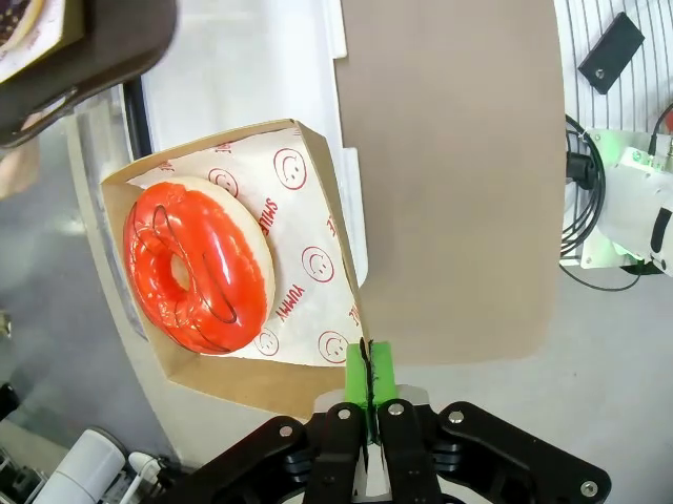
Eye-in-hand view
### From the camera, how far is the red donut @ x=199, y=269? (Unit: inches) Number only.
6.3

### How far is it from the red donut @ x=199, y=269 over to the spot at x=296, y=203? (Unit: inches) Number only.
2.0

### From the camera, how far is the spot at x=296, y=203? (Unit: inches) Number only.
6.2

